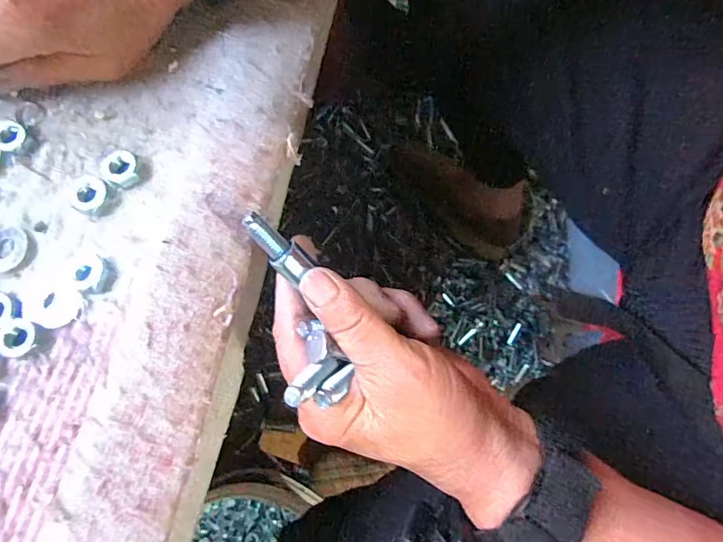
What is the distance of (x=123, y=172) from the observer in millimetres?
220

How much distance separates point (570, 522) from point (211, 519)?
465 millimetres

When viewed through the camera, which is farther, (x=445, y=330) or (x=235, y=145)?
(x=445, y=330)

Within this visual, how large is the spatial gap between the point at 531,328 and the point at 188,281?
0.559 m

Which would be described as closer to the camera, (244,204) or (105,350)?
(105,350)

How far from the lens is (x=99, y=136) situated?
0.231m

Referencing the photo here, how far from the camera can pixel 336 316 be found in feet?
0.637

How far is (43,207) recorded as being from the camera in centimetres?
22.0

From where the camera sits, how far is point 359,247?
62.2 cm

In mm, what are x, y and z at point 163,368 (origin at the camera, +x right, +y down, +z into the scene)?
(-83, 40, 198)

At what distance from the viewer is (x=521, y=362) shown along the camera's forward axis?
0.655 m

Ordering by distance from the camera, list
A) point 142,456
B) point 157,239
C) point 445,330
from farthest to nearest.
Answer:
point 445,330 → point 157,239 → point 142,456

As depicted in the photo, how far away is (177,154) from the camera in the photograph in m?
0.227

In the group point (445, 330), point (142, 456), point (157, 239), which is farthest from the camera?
point (445, 330)

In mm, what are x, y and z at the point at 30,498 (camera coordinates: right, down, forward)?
(-126, 87, 181)

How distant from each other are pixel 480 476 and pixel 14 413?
0.192 meters

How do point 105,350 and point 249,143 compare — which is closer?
point 105,350

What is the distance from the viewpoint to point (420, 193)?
2.230 ft

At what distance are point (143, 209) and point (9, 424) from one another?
4.09 inches

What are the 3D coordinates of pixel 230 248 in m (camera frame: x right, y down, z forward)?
(-0.060, -0.010, 0.220)

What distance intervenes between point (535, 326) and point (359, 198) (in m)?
0.298

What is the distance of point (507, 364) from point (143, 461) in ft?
1.791

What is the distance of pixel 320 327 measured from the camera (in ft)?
0.655
